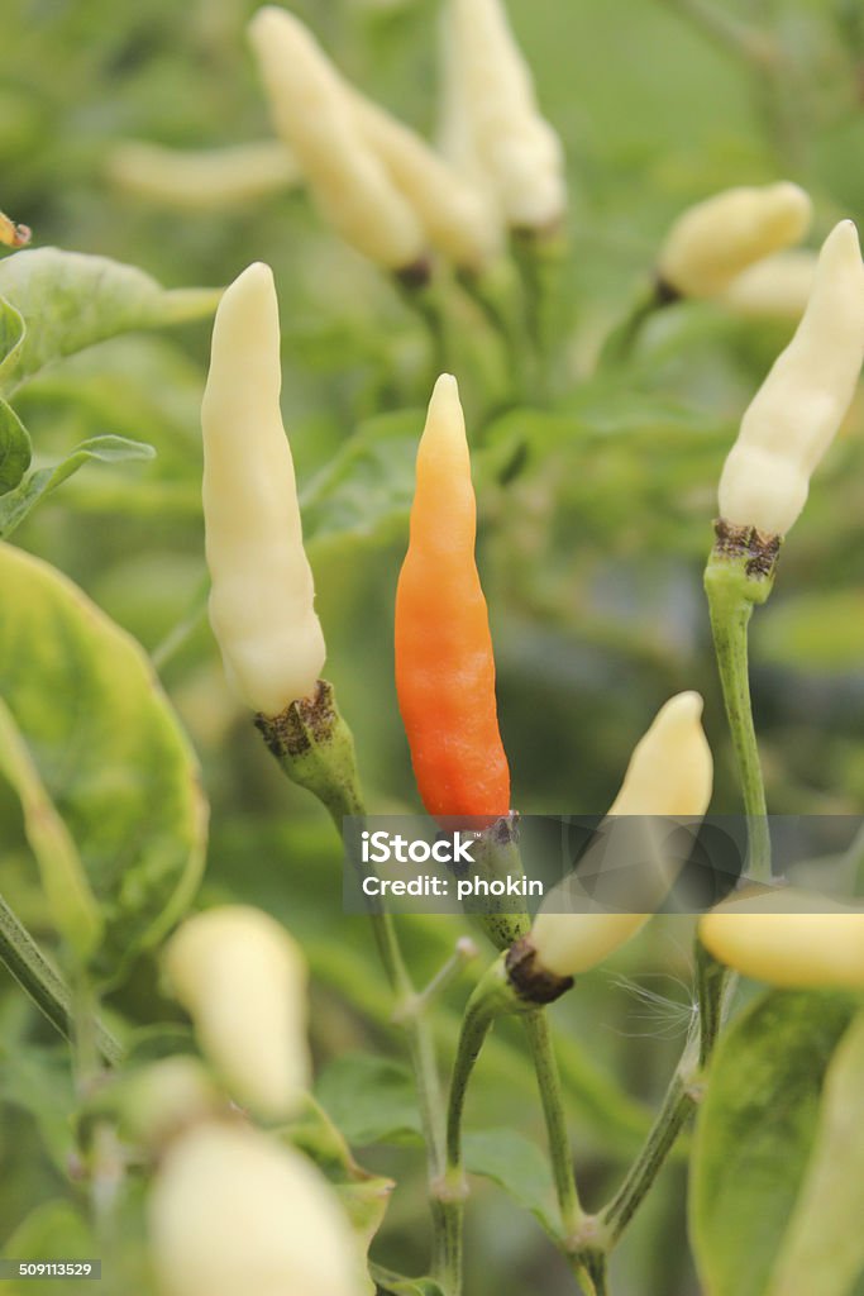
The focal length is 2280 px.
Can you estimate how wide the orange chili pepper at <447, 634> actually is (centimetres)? 0.8
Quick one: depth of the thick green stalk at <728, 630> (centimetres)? 20.1
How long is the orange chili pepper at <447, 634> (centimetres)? 3.7
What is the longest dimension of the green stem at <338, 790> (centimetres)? 5.4
